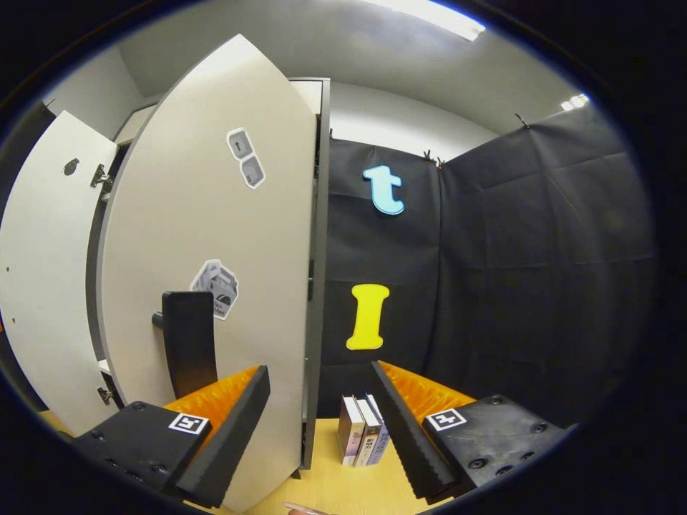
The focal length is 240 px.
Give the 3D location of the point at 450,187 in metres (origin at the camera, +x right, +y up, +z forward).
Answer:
(0.591, 0.429, 1.097)

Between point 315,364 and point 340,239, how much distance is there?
721 mm

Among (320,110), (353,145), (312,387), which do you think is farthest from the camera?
(353,145)

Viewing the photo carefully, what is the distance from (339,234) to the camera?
3.192 feet

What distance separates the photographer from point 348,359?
937 millimetres

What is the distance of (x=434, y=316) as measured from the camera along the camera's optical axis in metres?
1.072

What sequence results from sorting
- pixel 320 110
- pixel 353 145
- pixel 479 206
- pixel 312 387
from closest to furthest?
pixel 312 387, pixel 320 110, pixel 479 206, pixel 353 145

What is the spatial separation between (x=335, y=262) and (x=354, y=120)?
3.097 ft

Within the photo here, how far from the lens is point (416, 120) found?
1.279 meters

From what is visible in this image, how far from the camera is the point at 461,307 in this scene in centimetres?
92.8

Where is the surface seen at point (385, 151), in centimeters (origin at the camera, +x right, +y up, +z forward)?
(24.3, 64.4, 110.8)

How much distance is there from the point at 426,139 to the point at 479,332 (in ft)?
4.318

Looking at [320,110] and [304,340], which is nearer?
[304,340]

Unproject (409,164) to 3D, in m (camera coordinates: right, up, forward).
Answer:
(0.383, 0.585, 1.145)

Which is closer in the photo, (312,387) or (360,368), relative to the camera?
(312,387)

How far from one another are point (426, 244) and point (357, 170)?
1.737 ft

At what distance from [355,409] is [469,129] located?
2.292 meters

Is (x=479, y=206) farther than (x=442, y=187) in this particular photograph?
No

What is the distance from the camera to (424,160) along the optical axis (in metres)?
1.188

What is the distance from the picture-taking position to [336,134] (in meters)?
1.051

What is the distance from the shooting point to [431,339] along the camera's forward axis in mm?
1049

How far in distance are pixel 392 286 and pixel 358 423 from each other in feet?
2.322

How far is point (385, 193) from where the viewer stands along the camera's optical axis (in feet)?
3.434
